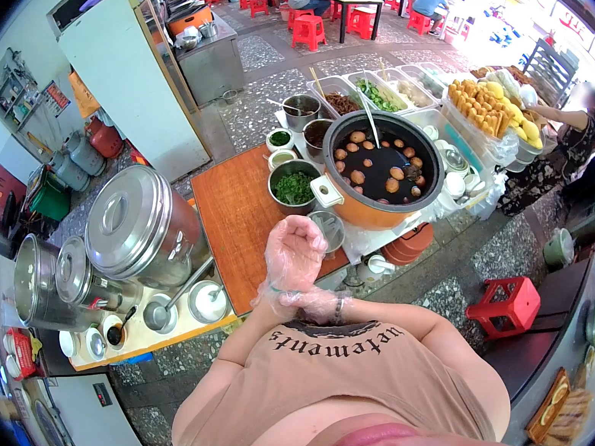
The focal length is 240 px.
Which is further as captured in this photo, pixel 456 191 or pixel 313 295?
pixel 456 191

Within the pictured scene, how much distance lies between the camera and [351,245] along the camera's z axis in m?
0.712

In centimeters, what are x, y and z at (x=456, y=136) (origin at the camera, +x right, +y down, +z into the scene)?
(66.1, -36.6, 76.3)

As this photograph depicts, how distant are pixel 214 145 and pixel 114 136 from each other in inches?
48.00

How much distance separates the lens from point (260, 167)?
2.973ft

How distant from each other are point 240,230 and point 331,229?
320 millimetres

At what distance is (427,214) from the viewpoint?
2.427ft

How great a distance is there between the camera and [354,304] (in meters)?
0.365

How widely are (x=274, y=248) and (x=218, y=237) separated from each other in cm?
53.7

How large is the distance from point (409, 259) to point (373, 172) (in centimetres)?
62.3

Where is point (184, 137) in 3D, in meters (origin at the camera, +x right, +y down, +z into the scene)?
(-0.819, -0.620, 1.480)

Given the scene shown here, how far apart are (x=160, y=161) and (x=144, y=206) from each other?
1245 millimetres

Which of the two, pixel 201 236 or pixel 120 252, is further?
pixel 201 236

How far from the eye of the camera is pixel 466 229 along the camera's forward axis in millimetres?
1513

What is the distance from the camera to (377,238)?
731 mm

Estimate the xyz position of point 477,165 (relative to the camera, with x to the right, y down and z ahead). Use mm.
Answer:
(741, -241, 736)

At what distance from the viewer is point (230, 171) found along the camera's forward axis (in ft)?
2.988

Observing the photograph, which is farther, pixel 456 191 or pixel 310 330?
pixel 456 191

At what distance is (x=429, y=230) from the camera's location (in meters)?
1.231

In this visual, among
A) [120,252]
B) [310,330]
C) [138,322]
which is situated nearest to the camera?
[310,330]

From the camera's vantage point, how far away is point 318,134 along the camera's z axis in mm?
864

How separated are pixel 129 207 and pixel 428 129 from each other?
1.174 metres

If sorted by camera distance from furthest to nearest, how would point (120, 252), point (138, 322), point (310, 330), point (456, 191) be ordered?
point (138, 322) → point (456, 191) → point (120, 252) → point (310, 330)
